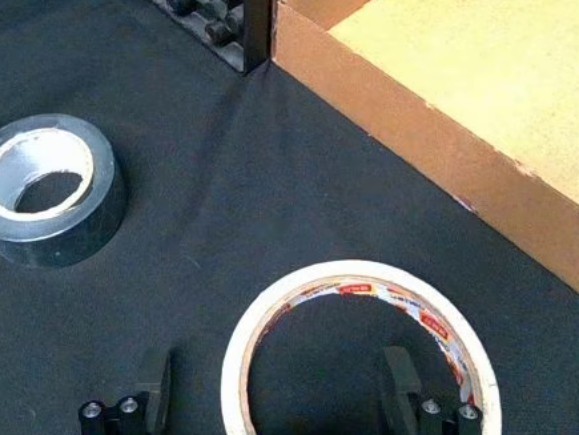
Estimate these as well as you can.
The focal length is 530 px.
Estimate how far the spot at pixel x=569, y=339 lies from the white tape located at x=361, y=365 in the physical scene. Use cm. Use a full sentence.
The white tape located at x=361, y=365 and the spot at pixel x=569, y=339 sit about 7.7 centimeters from each other.
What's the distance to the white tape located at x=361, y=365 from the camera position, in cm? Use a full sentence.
From where the picture was taken, the white tape located at x=361, y=365 is about 18.8 centimeters away.
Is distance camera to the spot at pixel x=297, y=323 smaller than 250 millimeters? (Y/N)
Y
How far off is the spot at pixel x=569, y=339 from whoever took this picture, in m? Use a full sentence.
The spot at pixel x=569, y=339 appears at a camera distance of 0.196 meters.
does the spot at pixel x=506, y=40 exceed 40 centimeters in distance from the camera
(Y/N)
N
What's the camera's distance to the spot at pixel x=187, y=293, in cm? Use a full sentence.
Seen from the camera, the spot at pixel x=187, y=293 lies at a depth of 19.8 centimeters.
